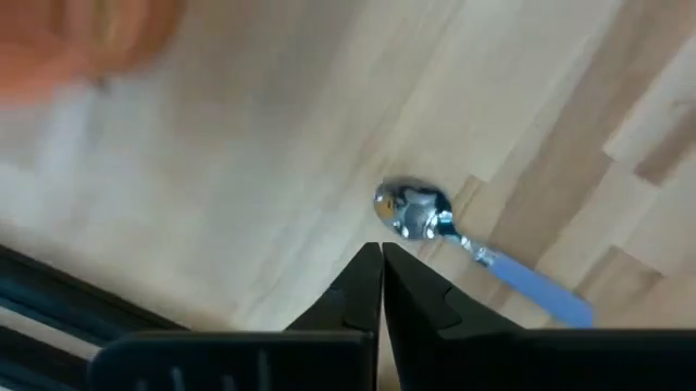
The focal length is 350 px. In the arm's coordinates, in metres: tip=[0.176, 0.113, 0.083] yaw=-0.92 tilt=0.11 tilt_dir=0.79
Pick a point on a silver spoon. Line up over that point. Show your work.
Silver spoon: pixel (411, 204)
Where the gripper would land: (371, 193)
Error right in the picture ≈ 0.022 m
Error up in the picture ≈ -0.006 m
Picture right, in the arm's axes = (cos(yaw), sin(yaw)) = (cos(-0.92), sin(-0.92)) = (0.606, -0.796)
Picture up, in the arm's axes = (-sin(yaw), cos(yaw)) = (0.796, 0.606)
Move = error right × picture right + error up × picture up = 0.022 × (0.606, -0.796) + (-0.006) × (0.796, 0.606) = (0.009, -0.021) m
Target = tip + move = (0.176, 0.113) + (0.009, -0.021) = (0.185, 0.092) m
Distance to move = √(0.009² + (-0.021)²) = 0.023 m
Lined up already (within 0.02 m)? 0.023 ≥ 0.02, so no
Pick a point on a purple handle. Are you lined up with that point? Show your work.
Purple handle: pixel (555, 299)
Where the gripper would land: (371, 193)
Error right in the picture ≈ 0.116 m
Error up in the picture ≈ -0.069 m
Picture right, in the arm's axes = (cos(yaw), sin(yaw)) = (cos(-0.92), sin(-0.92)) = (0.606, -0.796)
Picture up, in the arm's axes = (-sin(yaw), cos(yaw)) = (0.796, 0.606)
Move = error right × picture right + error up × picture up = 0.116 × (0.606, -0.796) + (-0.069) × (0.796, 0.606) = (0.015, -0.134) m
Target = tip + move = (0.176, 0.113) + (0.015, -0.134) = (0.191, -0.021) m
Distance to move = √(0.015² + (-0.134)²) = 0.135 m
Lined up (within 0.02 m)? 0.135 ≥ 0.02, so no
